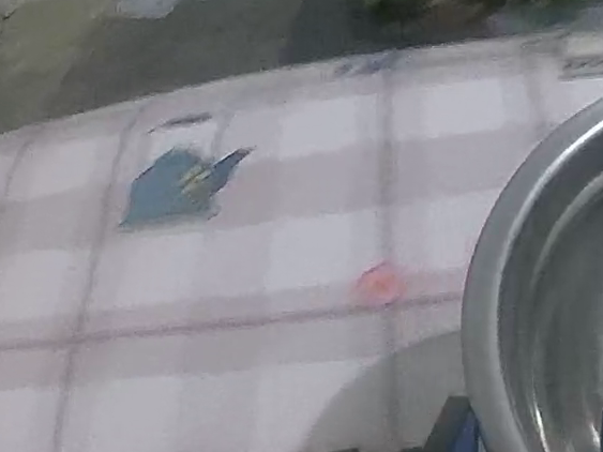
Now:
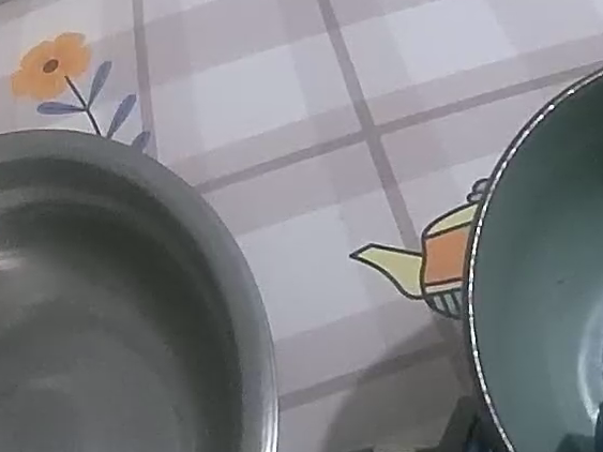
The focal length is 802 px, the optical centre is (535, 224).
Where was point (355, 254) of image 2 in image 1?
out of view
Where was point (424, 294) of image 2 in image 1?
out of view
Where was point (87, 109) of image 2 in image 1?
out of view
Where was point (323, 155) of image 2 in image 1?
out of view
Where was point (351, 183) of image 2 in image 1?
out of view
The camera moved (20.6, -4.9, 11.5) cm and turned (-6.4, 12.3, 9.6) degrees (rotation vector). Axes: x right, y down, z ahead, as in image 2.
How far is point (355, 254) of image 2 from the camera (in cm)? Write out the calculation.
Same point in image 1: out of view, so can't triangulate
Depth by eye ≈ 23.1 cm
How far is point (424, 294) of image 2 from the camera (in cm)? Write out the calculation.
Same point in image 1: out of view, so can't triangulate
Depth by eye ≈ 22.5 cm
